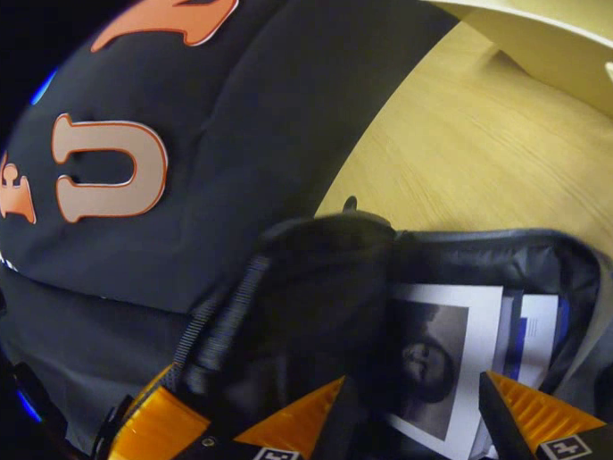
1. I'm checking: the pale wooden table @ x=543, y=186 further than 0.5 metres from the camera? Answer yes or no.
No.
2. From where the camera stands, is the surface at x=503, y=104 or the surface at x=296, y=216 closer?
Should be the surface at x=503, y=104.
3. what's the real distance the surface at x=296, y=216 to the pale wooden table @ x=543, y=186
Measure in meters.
Somewhere around 0.59 metres.
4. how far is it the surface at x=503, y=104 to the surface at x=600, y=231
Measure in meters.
About 0.21 metres apart.
